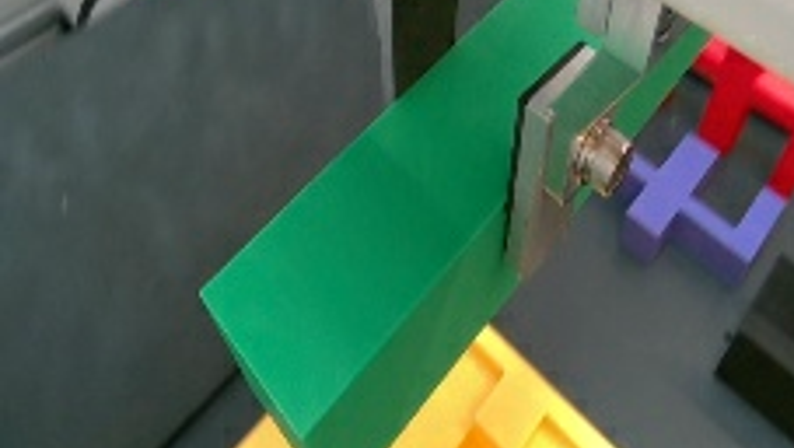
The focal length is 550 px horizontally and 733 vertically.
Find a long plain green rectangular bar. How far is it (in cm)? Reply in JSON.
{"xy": [362, 295], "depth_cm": 12.7}
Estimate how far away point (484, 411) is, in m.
0.35
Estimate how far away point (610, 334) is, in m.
0.44
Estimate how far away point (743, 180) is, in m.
0.51
